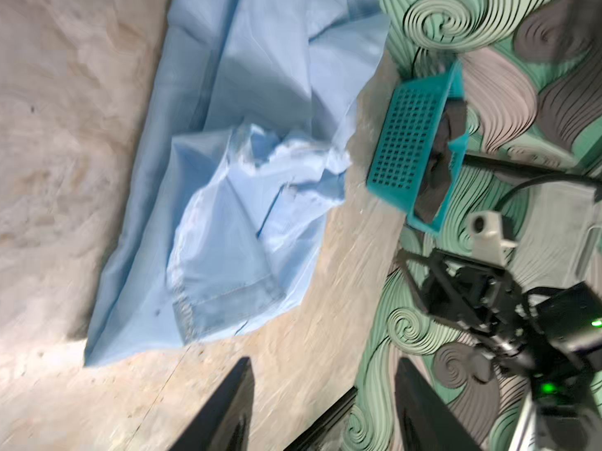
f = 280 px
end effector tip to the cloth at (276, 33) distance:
25.0 centimeters.
